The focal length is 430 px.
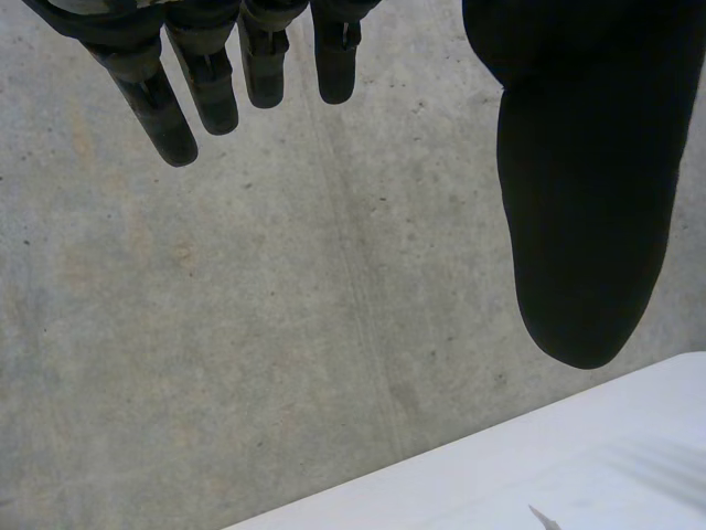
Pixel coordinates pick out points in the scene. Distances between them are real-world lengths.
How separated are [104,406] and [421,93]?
0.706 meters

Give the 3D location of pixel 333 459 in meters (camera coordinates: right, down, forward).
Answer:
(-0.032, 0.304, 0.685)

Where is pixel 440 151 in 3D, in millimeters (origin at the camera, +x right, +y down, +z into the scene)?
(152, -205, 760)

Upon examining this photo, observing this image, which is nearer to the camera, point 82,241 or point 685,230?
point 82,241

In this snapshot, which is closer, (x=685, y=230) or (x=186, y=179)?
(x=186, y=179)

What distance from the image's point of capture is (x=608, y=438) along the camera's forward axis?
2.023ft

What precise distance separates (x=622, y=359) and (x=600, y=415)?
0.199 meters

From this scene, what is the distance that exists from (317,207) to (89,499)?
532 mm

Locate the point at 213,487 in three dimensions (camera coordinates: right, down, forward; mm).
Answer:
(-209, 325, 639)

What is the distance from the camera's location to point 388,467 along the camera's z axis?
0.701m

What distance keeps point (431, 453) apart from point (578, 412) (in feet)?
0.847

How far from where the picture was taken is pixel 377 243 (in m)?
0.722

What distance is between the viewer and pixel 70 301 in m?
0.604

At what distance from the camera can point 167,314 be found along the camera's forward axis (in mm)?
635

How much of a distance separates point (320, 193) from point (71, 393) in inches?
18.21

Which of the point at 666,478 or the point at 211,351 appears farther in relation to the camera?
the point at 211,351

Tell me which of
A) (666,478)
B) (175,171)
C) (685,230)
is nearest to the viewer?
(666,478)

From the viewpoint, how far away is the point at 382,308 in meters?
0.719

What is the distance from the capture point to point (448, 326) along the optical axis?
747mm

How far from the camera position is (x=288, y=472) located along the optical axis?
66.7 centimetres

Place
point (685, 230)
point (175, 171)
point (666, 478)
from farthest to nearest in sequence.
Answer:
point (685, 230)
point (175, 171)
point (666, 478)

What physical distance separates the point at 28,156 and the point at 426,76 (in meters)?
0.630

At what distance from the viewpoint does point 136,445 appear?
2.021ft
